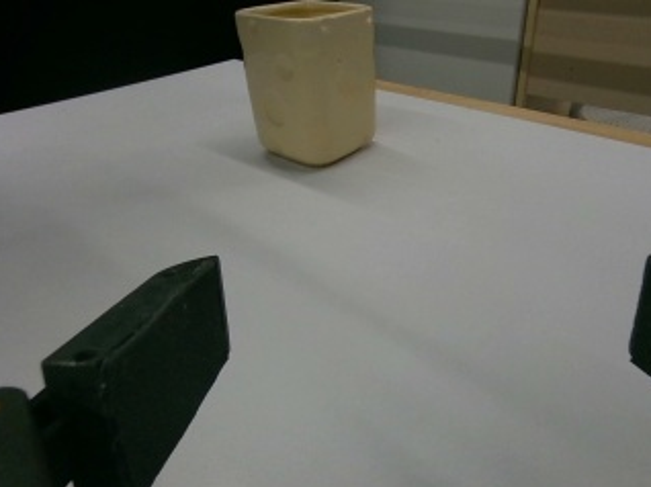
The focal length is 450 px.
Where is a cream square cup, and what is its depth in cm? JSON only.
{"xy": [306, 37], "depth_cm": 29.4}
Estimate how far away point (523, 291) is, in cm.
23.1
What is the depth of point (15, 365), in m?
0.196
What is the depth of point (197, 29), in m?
1.055
